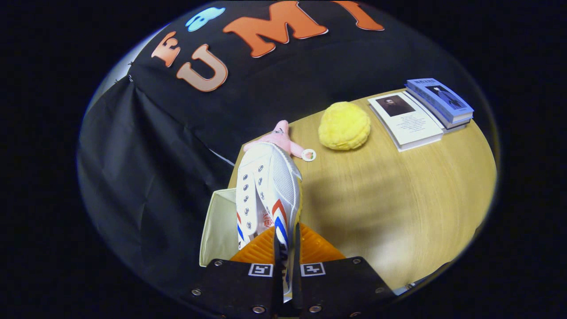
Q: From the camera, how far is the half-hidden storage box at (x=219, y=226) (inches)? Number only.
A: 14.4
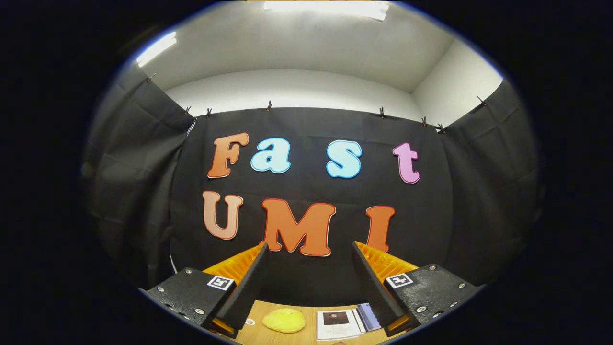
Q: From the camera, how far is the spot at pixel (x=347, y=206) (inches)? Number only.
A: 30.0
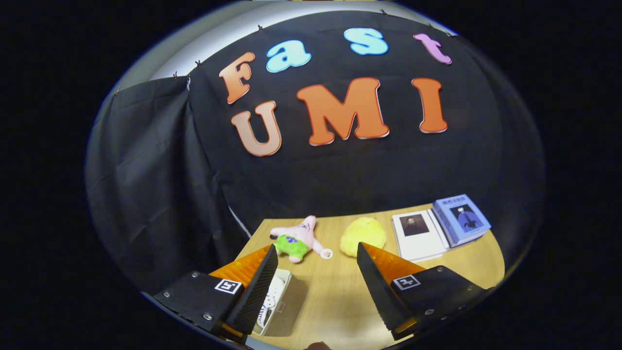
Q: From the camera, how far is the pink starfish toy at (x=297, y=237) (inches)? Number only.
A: 21.8
